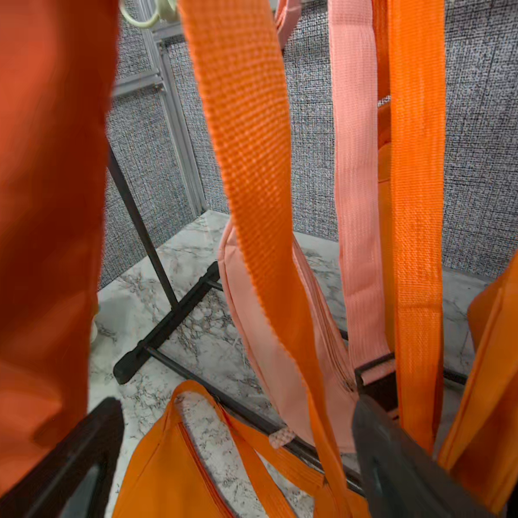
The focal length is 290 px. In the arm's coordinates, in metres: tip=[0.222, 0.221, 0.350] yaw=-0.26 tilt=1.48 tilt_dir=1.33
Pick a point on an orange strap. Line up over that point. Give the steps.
Orange strap: pixel (418, 18)
Going straight down, the gripper lands: below the picture
Offset right in the picture ≈ 0.114 m
Offset up in the picture ≈ 0.140 m
Picture right, in the arm's axes = (cos(yaw), sin(yaw)) = (cos(-0.26), sin(-0.26)) = (0.966, -0.257)
Picture up, in the arm's axes = (-sin(yaw), cos(yaw)) = (0.257, 0.966)
Move = offset right · picture right + offset up · picture up = 0.114 · (0.966, -0.257) + 0.140 · (0.257, 0.966) = (0.146, 0.106) m
Goal = tip + move = (0.222, 0.221) + (0.146, 0.106) = (0.368, 0.327) m
Length of the move = √(0.146² + 0.106²) = 0.180 m
Already lined up (within 0.02 m)? 0.180 ≥ 0.02, so no
